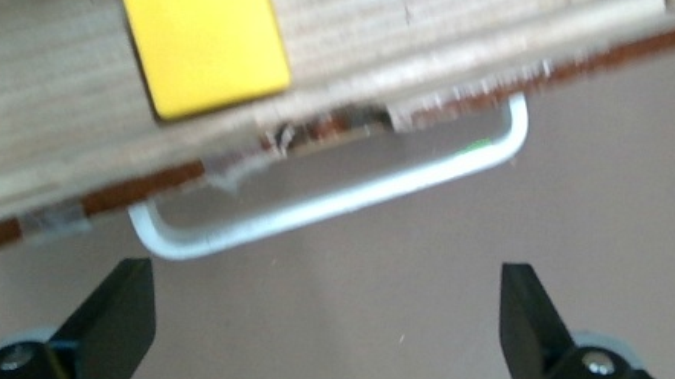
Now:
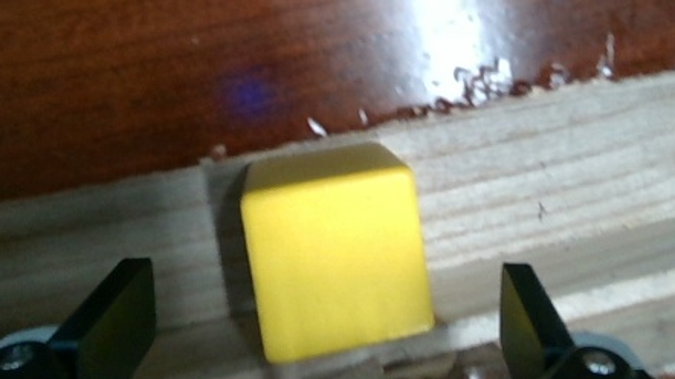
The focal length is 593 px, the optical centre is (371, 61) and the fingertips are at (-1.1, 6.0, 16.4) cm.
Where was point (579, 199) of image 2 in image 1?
[441, 5]
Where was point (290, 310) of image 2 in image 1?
[171, 71]
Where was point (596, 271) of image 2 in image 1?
[443, 47]
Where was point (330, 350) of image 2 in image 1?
[208, 103]
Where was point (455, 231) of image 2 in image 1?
[334, 37]
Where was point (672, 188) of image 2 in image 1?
out of view
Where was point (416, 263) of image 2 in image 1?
[269, 33]
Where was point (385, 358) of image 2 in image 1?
[260, 116]
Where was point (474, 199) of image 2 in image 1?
[347, 10]
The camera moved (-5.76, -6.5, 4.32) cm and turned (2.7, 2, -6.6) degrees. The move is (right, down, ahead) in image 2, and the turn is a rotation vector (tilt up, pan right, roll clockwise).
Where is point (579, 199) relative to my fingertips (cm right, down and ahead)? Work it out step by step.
In image 1: (441, 5)
Lens distortion: small
With the camera's turn undone = (441, 5) rotated by (-2.7, -2, 6.6) degrees = (424, 40)
Shift in y = 40 - 199 = -159 px
Pixels from centre = 40 - 61 = -21 px
Depth = (focal length × move down - pixels from centre × move ahead) / shift = (593 × (-6.5) - (-21) × 4.32) / (-159) = (-3854.5 - (-90.72)) / (-159) = -3763.78 / (-159) = 23.7 cm
Right of the camera = (x - centre x) × depth / focal length = (579 - 371) × 23.7 / 593 = 8.3 cm
Down from the camera = (y - centre y) × depth / focal length = (199 - 61) × 23.7 / 593 = 5.5 cm
Offset = (right, down, depth) - fingertips = (8.3, 5.5, 23.7) - (-1.1, 6.0, 16.4) = (9.4, -0.5, 7.3) cm
Is that point where the fingertips would close? no
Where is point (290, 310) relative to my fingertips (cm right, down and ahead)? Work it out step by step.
In image 1: (171, 71)
Lens distortion: small
With the camera's turn undone = (171, 71) rotated by (-2.7, -2, 6.6) degrees = (146, 75)
Shift in y = 75 - 310 = -235 px
Pixels from centre = 75 - 61 = 14 px
Depth = (focal length × move down - pixels from centre × move ahead) / shift = (593 × (-6.5) - 14 × 4.32) / (-235) = (-3854.5 - 60.48) / (-235) = -3914.98 / (-235) = 16.7 cm
Right of the camera = (x - centre x) × depth / focal length = (290 - 371) × 16.7 / 593 = -2.3 cm
Down from the camera = (y - centre y) × depth / focal length = (310 - 61) × 16.7 / 593 = 7.0 cm
Offset = (right, down, depth) - fingertips = (-2.3, 7.0, 16.7) - (-1.1, 6.0, 16.4) = (-1.2, 1.0, 0.3) cm
Is that point where the fingertips would close? maybe
